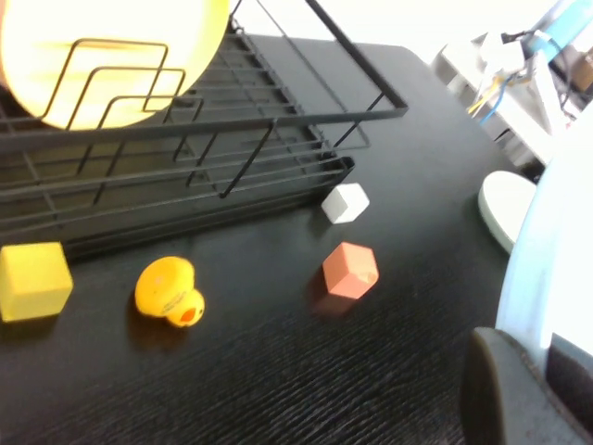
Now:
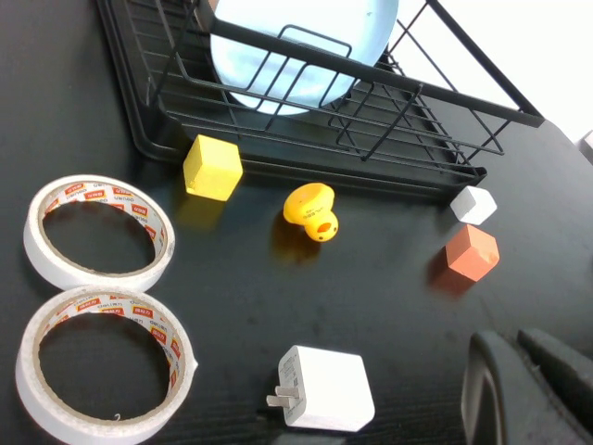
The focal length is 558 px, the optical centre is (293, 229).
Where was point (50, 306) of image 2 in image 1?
out of view
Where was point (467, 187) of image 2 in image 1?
[337, 188]
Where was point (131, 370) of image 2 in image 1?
out of view
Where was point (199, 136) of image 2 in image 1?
[6, 249]
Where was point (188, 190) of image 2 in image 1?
[6, 318]
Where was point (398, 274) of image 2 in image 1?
[279, 328]
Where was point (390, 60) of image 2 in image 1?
[234, 25]
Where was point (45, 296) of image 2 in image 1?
out of view
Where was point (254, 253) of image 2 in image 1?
[108, 376]
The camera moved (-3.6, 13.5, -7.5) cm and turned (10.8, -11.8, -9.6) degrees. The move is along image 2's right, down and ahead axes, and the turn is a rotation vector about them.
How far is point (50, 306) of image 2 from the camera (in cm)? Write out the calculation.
Match in image 1: out of view, so can't triangulate
Depth ≈ 31.5 cm
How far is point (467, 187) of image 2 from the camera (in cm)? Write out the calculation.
Match in image 1: (337, 188)
Lens distortion: small
With the camera's turn undone = (337, 188) rotated by (-10.8, 11.8, 9.6) degrees = (454, 312)
Shift in y = 312 − 187 = 125 px
Pixels from centre = 312 − 229 = 83 px
Depth = (focal length × move down − pixels from centre × move ahead) / shift = (558 × 13.5 − 83 × (-7.5)) / 125 = (7533 − (-622.5)) / 125 = 8155.5 / 125 = 65.2 cm
